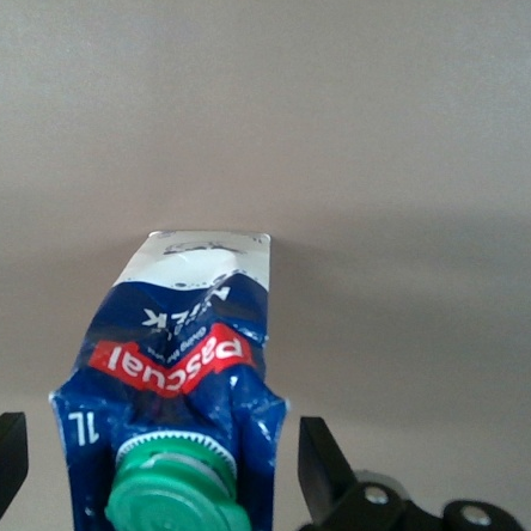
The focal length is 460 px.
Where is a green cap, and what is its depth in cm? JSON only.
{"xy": [172, 496], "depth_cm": 10.4}
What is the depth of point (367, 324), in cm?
29.1
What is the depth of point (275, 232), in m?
0.283
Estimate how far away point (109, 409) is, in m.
0.116
